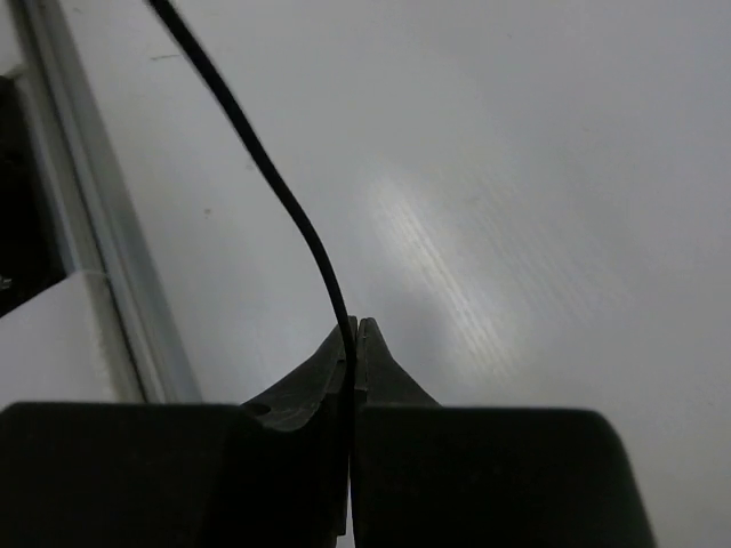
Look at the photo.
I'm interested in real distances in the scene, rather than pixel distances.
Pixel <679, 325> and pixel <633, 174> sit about 8.0 centimeters from each other.
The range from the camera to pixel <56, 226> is 30.0 centimeters.
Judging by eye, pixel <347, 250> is 25.3 centimeters from the camera.
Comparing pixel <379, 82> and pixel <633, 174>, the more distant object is pixel <379, 82>.
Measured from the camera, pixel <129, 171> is 30.6 centimeters away.
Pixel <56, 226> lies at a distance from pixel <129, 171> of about 6.0 centimeters.
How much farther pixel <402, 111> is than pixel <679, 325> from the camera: 6.7 centimeters.
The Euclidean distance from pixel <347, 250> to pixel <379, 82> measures 11.2 centimeters.
